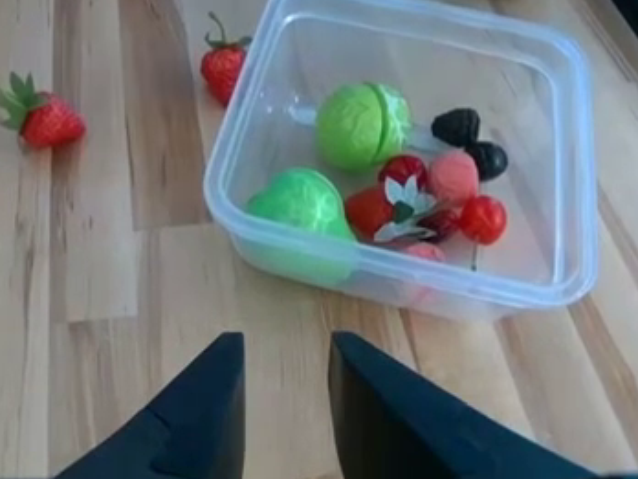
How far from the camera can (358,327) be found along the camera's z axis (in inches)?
11.85

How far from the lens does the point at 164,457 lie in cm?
6.0

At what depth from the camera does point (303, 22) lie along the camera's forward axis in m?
0.350

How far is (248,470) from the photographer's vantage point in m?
0.256

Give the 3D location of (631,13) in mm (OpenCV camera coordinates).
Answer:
(230, -168, 486)

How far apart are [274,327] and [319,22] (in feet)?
0.586

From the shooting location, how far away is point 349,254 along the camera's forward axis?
259mm

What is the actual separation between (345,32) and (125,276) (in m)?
0.194

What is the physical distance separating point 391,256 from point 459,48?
0.187 m

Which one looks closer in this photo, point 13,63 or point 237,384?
point 237,384

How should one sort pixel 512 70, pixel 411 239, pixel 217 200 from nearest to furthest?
pixel 217 200 → pixel 411 239 → pixel 512 70

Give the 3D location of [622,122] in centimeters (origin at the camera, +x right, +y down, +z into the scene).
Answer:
(19.0, -7.4, 41.0)

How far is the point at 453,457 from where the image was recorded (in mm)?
65

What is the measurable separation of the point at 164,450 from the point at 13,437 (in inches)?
8.75

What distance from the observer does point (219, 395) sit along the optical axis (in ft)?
0.253

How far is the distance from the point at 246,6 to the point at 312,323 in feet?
0.755

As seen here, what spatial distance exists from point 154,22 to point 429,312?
251 mm

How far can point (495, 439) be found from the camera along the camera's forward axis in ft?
0.229

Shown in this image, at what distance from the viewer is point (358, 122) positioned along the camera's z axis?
1.058 ft

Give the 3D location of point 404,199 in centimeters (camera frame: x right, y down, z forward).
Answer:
(4.3, -2.1, 31.9)

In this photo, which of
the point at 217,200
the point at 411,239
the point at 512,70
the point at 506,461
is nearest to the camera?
the point at 506,461

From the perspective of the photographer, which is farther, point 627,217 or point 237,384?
point 627,217
